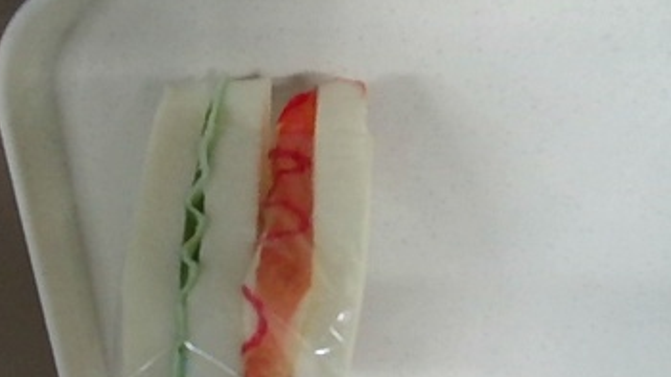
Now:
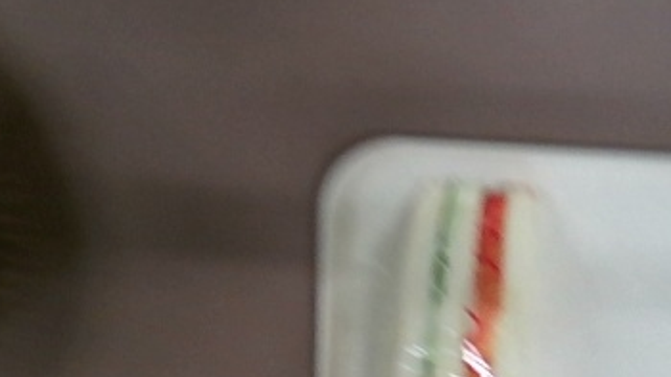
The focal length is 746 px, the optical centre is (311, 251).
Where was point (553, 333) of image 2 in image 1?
[417, 317]
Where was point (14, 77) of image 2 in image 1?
out of view
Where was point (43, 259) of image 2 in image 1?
out of view
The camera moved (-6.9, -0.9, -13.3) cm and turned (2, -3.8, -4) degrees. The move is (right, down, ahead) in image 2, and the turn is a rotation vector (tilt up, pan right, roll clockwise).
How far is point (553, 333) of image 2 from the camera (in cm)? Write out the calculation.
In image 1: (417, 317)
Lens distortion: small
With the camera's turn undone = (417, 317) rotated by (-2, 3.8, 4) degrees = (463, 353)
Parallax in x = 463 - 553 = -90 px
Pixels from centre = 463 - 311 = 152 px
Depth = (focal length · move right - pixels from centre · move ahead) / parallax = (746 · (-6.9) - 152 · (-13.3)) / (-90) = (-5147.4 - (-2021.6)) / (-90) = -3125.8 / (-90) = 34.7 cm
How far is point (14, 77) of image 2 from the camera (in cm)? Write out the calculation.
In image 1: out of view, so can't triangulate
Depth ≈ 33.0 cm
